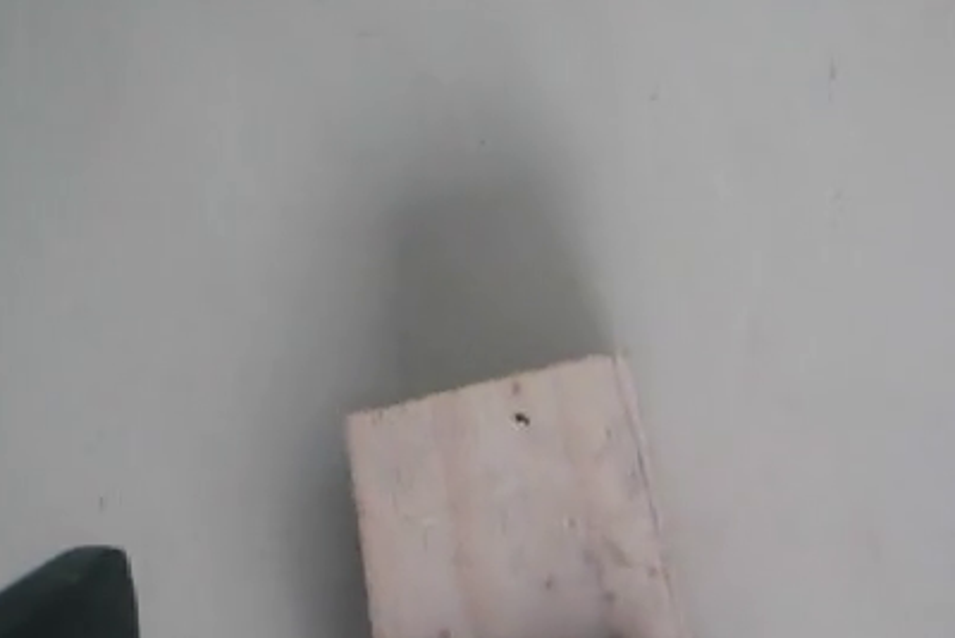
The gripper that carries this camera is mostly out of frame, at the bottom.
sideways alignment to the second-largest cube @ 512,529 (cm; positive means left): +1
forward gap from the gripper tips along the approach axis to the second-largest cube @ 512,529 (cm): 10
